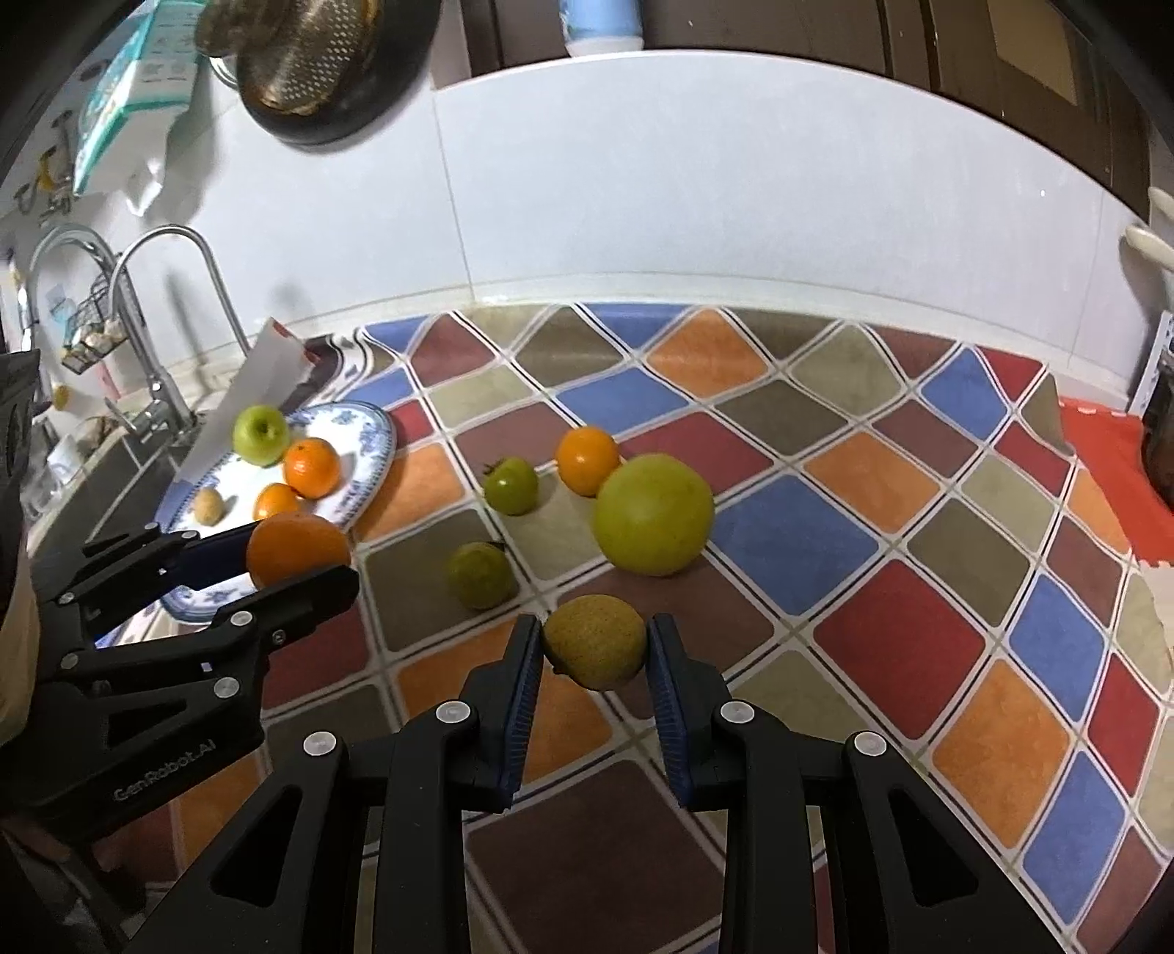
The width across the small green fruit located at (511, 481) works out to 2.7 centimeters.
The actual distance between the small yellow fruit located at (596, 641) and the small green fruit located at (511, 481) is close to 12.6 centimeters.
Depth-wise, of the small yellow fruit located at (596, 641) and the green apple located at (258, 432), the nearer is the small yellow fruit.
